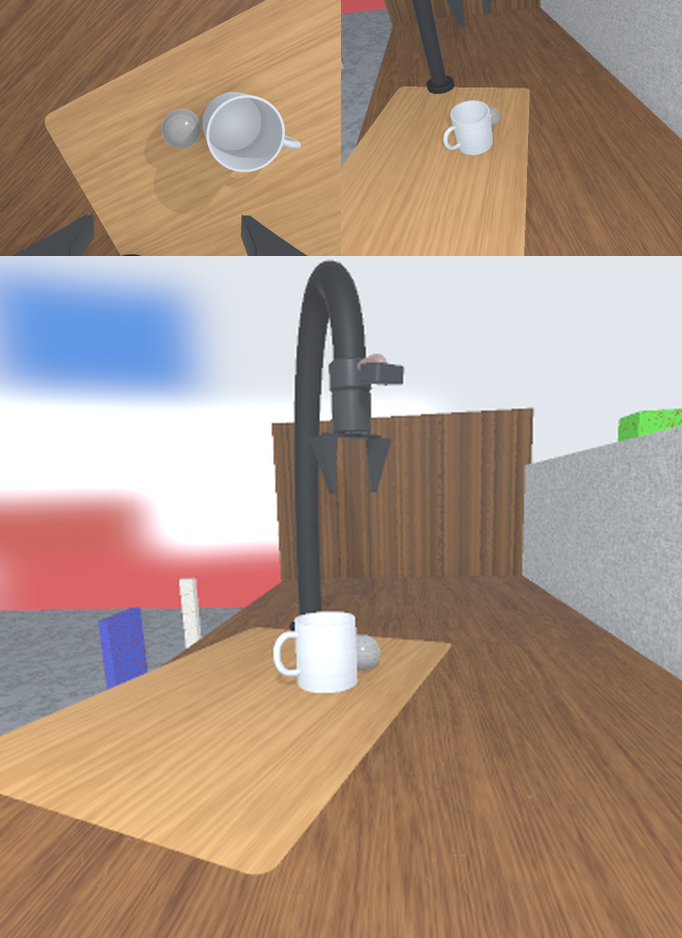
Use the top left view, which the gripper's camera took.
Depth to the surface at [44, 92], please. I'd estimate 17.0 inches.
Is the separation between the ball at pixel [181, 128] and the camera under 30 inches? Yes.
the depth at the surface at [141, 156]? 17.3 inches, roughly.
What is the distance between the camera and the mug at pixel [244, 131]? Approximately 16.5 inches.
What's the distance to the surface at [39, 91] from the camera position? The surface at [39, 91] sits about 17.1 inches away.
From the camera, how far is the surface at [41, 69]? It's 16.8 inches away.
How far does the camera sit from the surface at [314, 128]? Around 16.3 inches.
